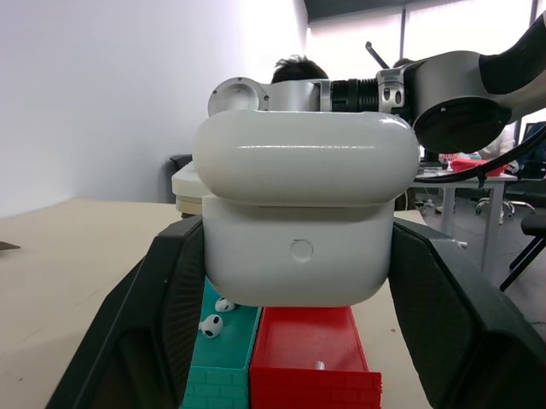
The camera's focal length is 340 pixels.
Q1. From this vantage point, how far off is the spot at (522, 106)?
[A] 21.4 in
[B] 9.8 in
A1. B

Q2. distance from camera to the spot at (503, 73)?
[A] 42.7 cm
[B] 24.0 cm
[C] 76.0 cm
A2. B

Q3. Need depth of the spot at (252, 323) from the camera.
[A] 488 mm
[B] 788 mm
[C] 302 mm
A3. C

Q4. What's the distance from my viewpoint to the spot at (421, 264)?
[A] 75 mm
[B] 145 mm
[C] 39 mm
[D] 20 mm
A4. A

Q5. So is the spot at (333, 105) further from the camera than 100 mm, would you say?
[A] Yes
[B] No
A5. A

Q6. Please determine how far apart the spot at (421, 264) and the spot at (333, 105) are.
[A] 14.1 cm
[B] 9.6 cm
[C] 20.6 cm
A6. C

